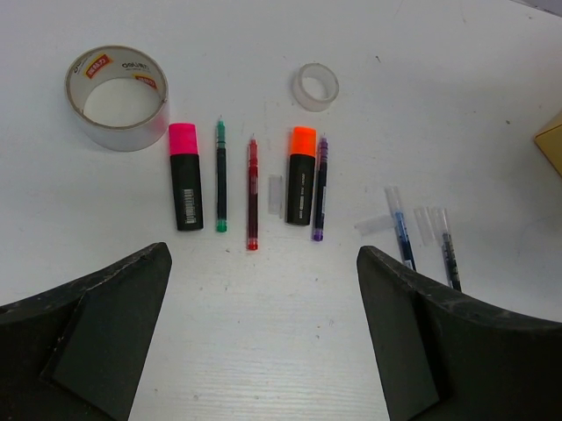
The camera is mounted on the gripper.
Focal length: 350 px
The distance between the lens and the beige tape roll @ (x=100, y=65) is 31.7 cm.
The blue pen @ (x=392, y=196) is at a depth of 39.5 cm.
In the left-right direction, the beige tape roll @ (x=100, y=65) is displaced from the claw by 15.8 cm left.
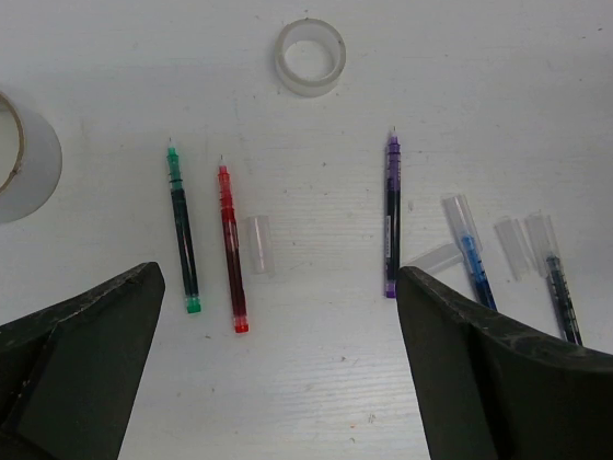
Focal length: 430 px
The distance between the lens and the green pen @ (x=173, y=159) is 29.9 cm.
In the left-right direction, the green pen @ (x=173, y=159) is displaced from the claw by 7.9 cm left.
